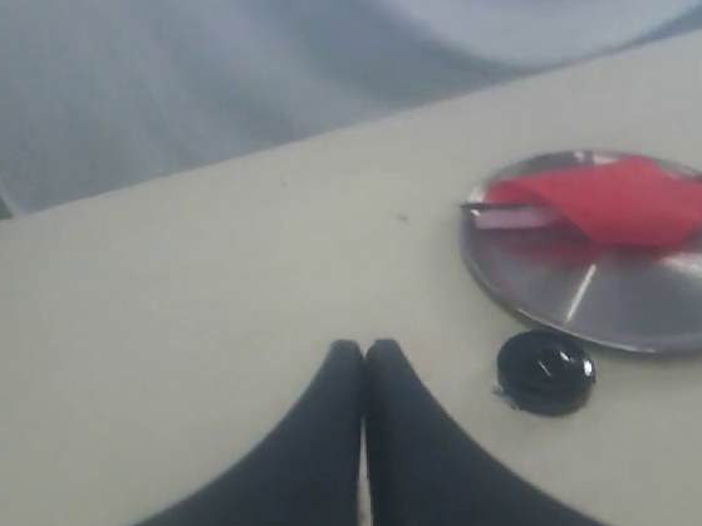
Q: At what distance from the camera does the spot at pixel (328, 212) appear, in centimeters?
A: 59.7 cm
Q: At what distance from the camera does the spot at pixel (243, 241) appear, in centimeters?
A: 57.4 cm
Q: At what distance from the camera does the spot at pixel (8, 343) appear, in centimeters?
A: 50.3 cm
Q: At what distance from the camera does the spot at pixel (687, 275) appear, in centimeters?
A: 48.6 cm
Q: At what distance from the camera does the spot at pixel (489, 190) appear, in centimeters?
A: 55.3 cm
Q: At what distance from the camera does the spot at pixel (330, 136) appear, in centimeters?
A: 70.5 cm
